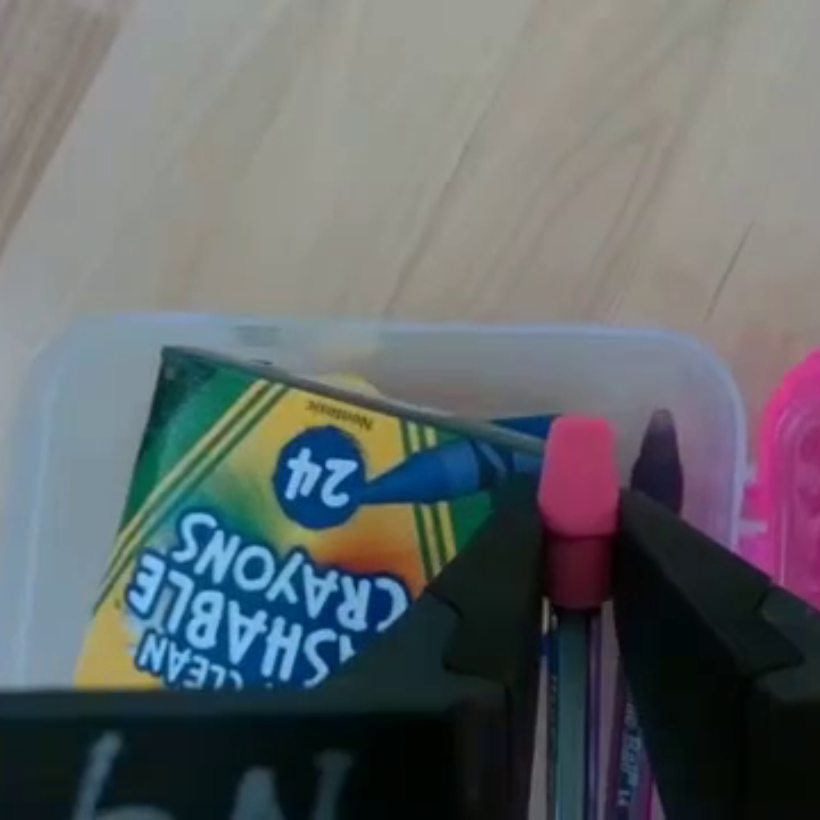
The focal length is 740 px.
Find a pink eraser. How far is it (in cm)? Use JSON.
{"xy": [577, 554], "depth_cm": 9.8}
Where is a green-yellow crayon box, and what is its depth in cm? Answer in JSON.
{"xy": [290, 547], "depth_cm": 11.6}
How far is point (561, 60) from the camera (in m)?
0.173
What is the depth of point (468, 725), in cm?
4.0
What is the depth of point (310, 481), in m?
0.117
